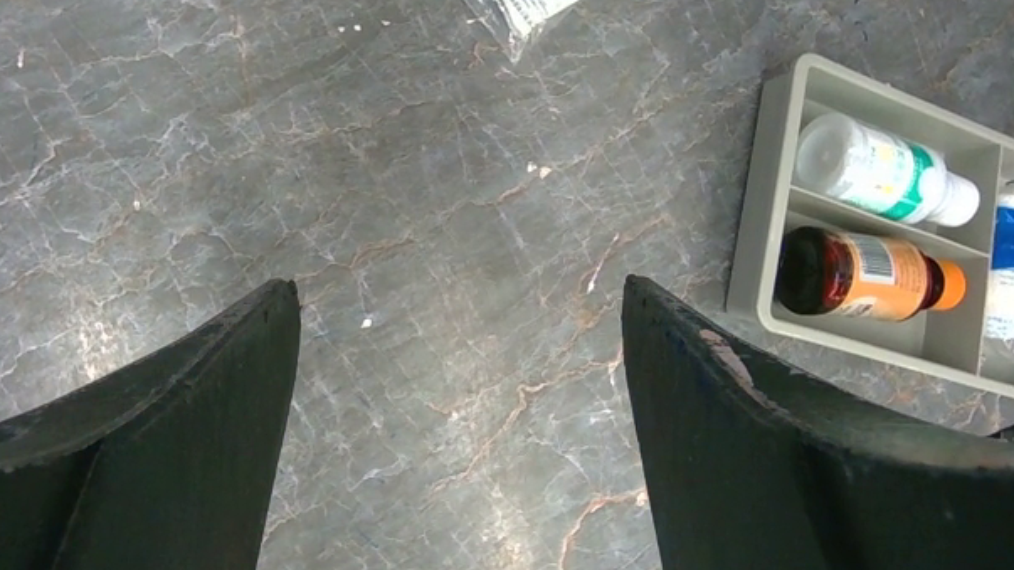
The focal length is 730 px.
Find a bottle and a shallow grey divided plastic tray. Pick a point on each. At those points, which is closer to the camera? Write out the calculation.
Bottle: pixel (850, 274), depth ≈ 35.0 cm
Shallow grey divided plastic tray: pixel (868, 98), depth ≈ 38.8 cm
Depths: 35.0 < 38.8
Closer: bottle
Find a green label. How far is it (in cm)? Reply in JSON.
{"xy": [908, 204], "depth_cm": 37.3}
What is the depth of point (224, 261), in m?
0.30
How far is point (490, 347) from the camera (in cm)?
33.6
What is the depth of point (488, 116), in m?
0.35
